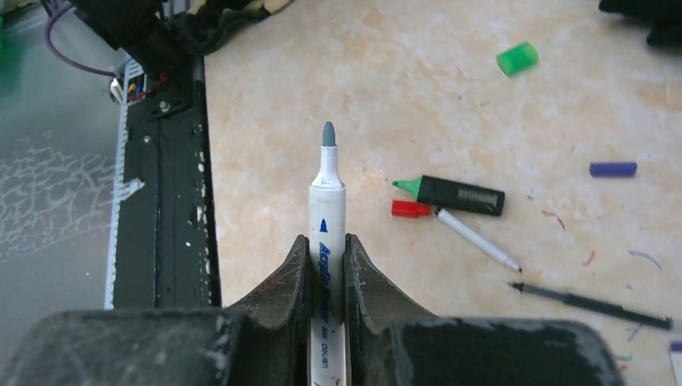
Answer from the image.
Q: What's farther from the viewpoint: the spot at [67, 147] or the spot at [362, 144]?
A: The spot at [67, 147].
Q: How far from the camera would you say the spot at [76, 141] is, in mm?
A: 496 millimeters.
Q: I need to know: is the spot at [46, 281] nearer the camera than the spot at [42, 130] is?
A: Yes.
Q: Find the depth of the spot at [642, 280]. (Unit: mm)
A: 261 millimeters.
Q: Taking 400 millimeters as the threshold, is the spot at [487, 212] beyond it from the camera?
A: No.
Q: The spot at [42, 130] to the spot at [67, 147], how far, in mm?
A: 78 millimeters.
